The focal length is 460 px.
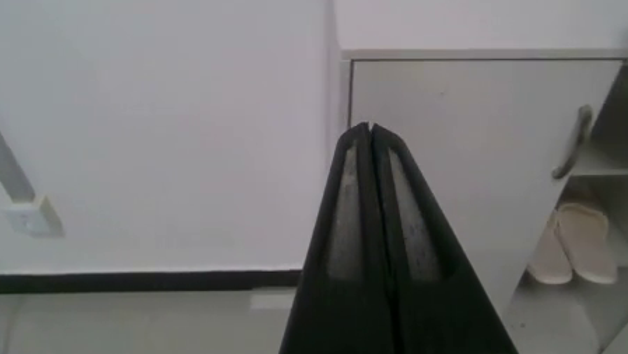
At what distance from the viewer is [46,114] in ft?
2.33

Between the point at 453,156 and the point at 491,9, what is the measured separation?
13.5cm

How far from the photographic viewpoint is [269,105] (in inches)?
27.65

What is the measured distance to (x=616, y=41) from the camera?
362 mm

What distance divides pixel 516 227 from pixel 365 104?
0.25 meters

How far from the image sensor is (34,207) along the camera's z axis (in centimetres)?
82.6

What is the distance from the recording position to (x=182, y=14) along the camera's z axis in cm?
60.4

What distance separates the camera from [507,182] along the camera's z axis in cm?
44.8

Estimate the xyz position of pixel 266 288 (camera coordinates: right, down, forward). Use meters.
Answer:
(-0.102, 0.242, 1.023)

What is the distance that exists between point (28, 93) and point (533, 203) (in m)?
0.69

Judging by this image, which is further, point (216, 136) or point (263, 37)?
point (216, 136)

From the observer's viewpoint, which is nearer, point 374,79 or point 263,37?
point 374,79

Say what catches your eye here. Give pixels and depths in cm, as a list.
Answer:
- slim handle (572, 143): 41.9 cm

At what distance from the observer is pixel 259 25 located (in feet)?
2.01

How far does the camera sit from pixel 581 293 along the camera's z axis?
845 millimetres

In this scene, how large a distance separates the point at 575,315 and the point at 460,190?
56.8 cm

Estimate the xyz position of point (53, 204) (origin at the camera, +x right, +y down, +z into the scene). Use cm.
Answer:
(-46.5, 4.9, 84.9)

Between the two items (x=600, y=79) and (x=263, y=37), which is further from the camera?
(x=263, y=37)
